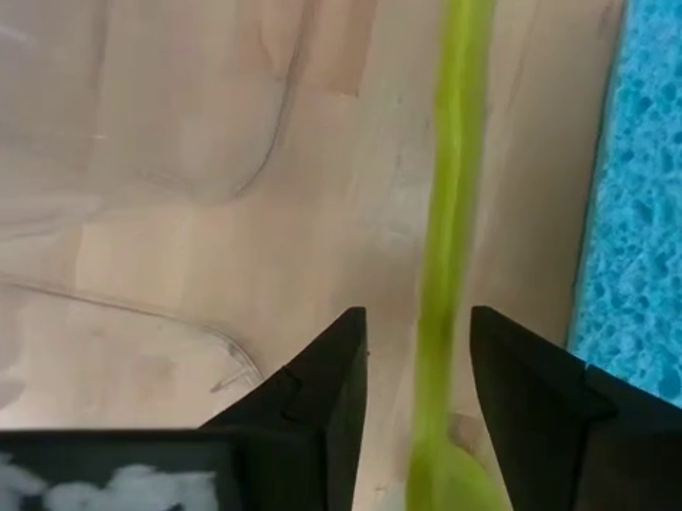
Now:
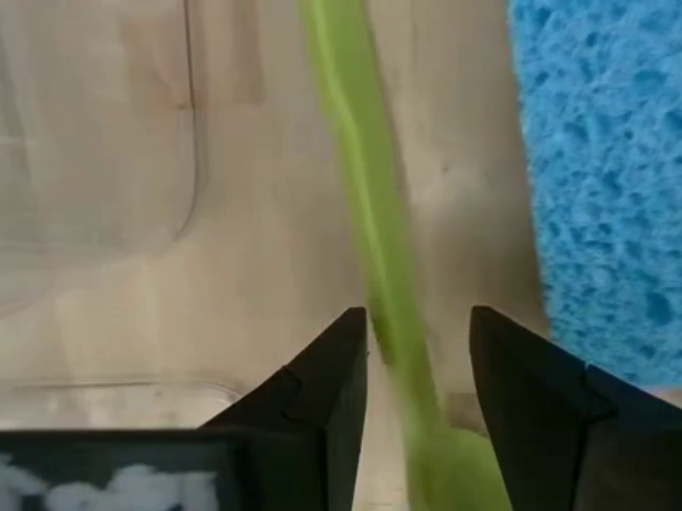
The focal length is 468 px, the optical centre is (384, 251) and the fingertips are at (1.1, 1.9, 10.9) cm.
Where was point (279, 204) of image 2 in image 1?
[342, 194]
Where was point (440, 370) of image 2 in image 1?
[454, 373]
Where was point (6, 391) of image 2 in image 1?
out of view
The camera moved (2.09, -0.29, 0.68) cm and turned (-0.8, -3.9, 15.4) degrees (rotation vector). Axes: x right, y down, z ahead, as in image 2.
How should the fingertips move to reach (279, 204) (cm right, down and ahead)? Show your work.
In image 1: (342, 194)
Lens distortion: small
Without the rotation = (342, 194) rotated by (0.8, 3.9, -15.4) degrees = (359, 197)
Parallax in x = 359 - 279 = 80 px
Pixels from centre = 359 - 384 = -25 px
Depth = (focal length × move right - pixels from centre × move ahead) / parallax = (468 × 2.09 - (-25) × 0.68) / 80 = (978.12 - (-17)) / 80 = 995.12 / 80 = 12.4 cm
Right of the camera = (x - centre x) × depth / focal length = (279 - 384) × 12.4 / 468 = -2.8 cm
Down from the camera = (y - centre y) × depth / focal length = (204 - 251) × 12.4 / 468 = -1.2 cm
From the fingertips = (right, down, depth) - fingertips = (-2.8, -1.2, 12.4) - (1.1, 1.9, 10.9) = (-3.9, -3.1, 1.5) cm
Between the fingers? no
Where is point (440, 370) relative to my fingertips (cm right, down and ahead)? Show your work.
In image 1: (454, 373)
Lens distortion: small
Without the rotation = (454, 373) rotated by (0.8, 3.9, -15.4) degrees = (516, 340)
Parallax in x = 516 - 440 = 76 px
Pixels from centre = 516 - 384 = 132 px
Depth = (focal length × move right - pixels from centre × move ahead) / parallax = (468 × 2.09 - 132 × 0.68) / 76 = (978.12 - 89.76) / 76 = 888.36 / 76 = 11.7 cm
Right of the camera = (x - centre x) × depth / focal length = (440 - 384) × 11.7 / 468 = 1.4 cm
Down from the camera = (y - centre y) × depth / focal length = (370 - 251) × 11.7 / 468 = 3.0 cm
From the fingertips = (right, down, depth) - fingertips = (1.4, 3.0, 11.7) - (1.1, 1.9, 10.9) = (0.3, 1.1, 0.8) cm
Between the fingers? maybe
